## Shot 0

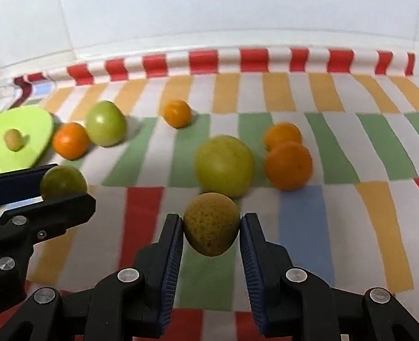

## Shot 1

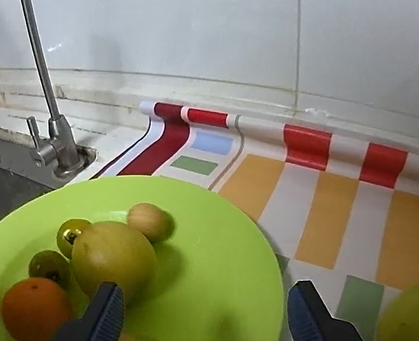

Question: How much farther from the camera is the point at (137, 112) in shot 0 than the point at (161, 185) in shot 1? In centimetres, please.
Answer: 7.3

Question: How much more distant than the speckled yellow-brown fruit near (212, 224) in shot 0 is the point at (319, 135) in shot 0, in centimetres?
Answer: 17.3

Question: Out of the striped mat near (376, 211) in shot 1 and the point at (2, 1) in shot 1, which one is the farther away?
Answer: point at (2, 1) in shot 1

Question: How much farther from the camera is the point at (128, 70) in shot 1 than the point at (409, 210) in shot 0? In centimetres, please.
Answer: 18.7

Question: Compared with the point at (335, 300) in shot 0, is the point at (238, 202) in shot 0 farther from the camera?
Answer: Yep

